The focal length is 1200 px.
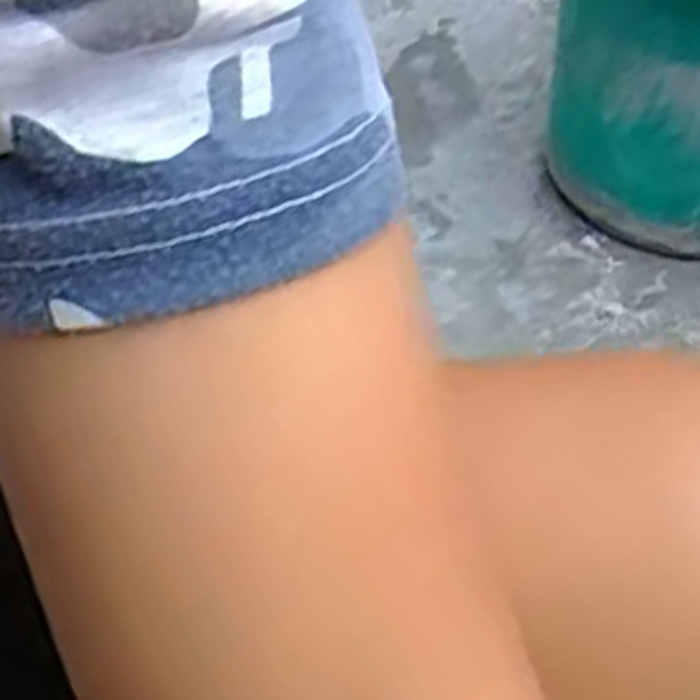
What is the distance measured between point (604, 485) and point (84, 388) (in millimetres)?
107

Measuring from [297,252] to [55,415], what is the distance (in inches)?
1.81

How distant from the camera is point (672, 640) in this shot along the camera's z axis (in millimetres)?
231

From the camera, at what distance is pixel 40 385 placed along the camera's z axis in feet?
0.619

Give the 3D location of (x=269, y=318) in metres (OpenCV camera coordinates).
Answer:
(-0.012, -0.005, 0.179)

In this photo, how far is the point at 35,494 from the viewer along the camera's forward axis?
0.196 meters

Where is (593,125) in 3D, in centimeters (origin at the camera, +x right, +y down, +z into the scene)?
(18.0, -16.6, 87.7)

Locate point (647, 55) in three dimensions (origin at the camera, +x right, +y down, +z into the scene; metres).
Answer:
(0.200, -0.198, 0.793)

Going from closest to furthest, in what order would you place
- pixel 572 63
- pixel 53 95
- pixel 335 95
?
1. pixel 53 95
2. pixel 335 95
3. pixel 572 63

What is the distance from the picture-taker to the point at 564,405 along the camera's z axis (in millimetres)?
236

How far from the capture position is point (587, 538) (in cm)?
23.7

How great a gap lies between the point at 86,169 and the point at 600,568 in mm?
129

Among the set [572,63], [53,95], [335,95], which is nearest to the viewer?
[53,95]

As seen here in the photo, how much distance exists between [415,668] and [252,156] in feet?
0.281

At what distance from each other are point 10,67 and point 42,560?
0.269 ft

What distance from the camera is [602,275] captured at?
91.8 centimetres

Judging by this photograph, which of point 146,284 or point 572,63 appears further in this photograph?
point 572,63

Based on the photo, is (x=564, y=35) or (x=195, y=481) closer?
(x=195, y=481)

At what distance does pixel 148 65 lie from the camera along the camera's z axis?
0.169m

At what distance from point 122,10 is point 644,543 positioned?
0.141 meters

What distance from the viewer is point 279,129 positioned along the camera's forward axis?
0.584ft

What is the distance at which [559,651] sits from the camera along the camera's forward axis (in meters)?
0.238
